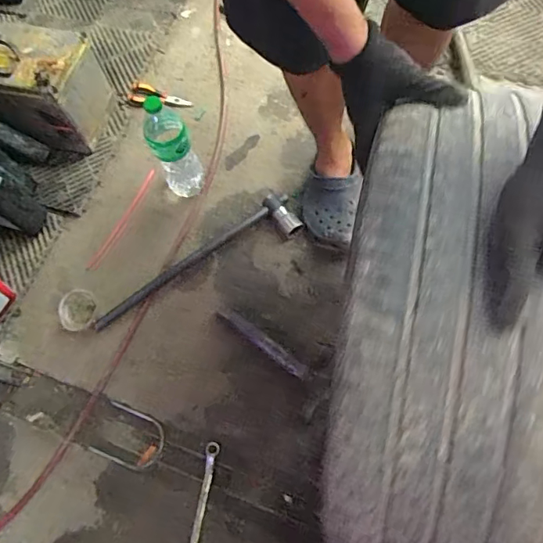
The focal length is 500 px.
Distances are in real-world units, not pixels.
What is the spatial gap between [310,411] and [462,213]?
0.556 metres

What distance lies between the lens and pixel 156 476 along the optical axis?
33.87 inches

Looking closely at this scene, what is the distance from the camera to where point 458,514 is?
382 mm

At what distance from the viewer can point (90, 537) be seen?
0.831m

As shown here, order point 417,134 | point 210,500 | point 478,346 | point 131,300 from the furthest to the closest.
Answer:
point 131,300 > point 210,500 > point 417,134 > point 478,346

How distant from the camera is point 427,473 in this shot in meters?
0.379

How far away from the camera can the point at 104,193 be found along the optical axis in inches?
41.42

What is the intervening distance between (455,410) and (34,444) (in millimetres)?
768

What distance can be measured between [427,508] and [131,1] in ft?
4.227

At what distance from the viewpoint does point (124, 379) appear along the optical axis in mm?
913

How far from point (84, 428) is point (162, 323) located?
0.218 meters

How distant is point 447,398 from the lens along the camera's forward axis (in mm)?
366

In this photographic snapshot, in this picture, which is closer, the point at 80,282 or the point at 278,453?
the point at 278,453

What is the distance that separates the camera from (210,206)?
1029 mm

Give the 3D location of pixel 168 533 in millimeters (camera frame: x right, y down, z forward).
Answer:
(-161, 407, 822)

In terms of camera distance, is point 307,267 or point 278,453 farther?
point 307,267

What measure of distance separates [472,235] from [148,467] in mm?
704

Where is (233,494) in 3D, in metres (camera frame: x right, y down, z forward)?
(-0.060, 0.354, 0.839)

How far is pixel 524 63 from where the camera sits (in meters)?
1.071

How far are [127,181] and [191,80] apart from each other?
11.81 inches

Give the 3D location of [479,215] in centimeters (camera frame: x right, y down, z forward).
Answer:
(16.0, -4.5, 38.0)

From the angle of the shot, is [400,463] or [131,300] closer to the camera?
[400,463]

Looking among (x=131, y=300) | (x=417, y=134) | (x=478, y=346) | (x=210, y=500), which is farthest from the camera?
(x=131, y=300)
